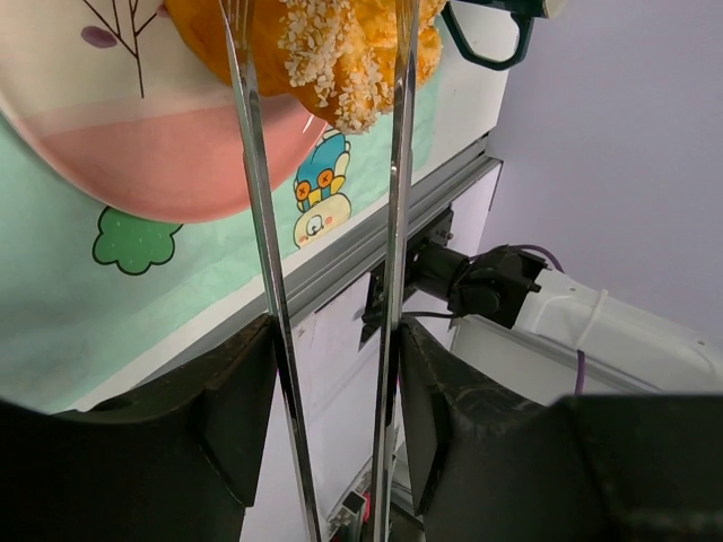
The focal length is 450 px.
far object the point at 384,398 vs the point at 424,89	the point at 424,89
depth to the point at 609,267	28.6 inches
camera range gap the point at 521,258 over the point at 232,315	7.3 inches
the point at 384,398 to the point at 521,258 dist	15.9 inches
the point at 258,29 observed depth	6.3 inches
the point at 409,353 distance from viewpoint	4.5 inches
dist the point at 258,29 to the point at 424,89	11.5 inches
